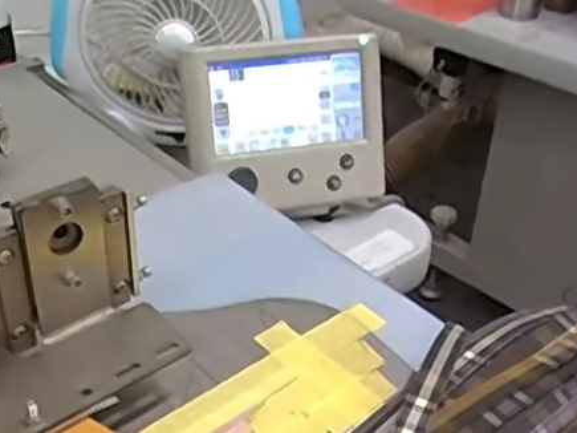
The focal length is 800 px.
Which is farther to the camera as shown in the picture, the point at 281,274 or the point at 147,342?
the point at 281,274

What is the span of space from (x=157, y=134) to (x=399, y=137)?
125.1cm

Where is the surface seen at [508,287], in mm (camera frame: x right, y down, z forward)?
(491, 159, 1807)

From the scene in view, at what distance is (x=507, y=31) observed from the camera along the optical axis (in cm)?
143.3

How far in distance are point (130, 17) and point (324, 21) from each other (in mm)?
1964

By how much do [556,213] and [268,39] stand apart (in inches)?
39.48

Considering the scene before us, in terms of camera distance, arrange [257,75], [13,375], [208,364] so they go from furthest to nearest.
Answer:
[257,75], [208,364], [13,375]

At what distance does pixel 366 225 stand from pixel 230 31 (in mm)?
244

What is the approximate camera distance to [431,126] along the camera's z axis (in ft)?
6.082

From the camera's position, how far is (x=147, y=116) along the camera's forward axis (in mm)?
846

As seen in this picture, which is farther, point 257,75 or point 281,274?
point 257,75

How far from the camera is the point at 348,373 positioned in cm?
48.0

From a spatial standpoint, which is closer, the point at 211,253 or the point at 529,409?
the point at 529,409

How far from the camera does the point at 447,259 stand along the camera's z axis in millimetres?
1834

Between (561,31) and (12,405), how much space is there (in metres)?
1.271

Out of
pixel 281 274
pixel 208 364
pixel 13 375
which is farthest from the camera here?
pixel 281 274

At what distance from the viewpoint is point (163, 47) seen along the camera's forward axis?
780 mm

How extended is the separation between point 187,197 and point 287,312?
0.155 m

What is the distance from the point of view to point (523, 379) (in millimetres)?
465

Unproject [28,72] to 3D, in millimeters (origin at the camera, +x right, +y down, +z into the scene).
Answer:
(-274, -152, 829)

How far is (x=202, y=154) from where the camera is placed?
77.3 centimetres

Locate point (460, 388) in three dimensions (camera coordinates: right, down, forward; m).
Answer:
(0.099, 0.099, 0.464)

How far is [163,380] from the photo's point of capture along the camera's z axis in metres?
0.471
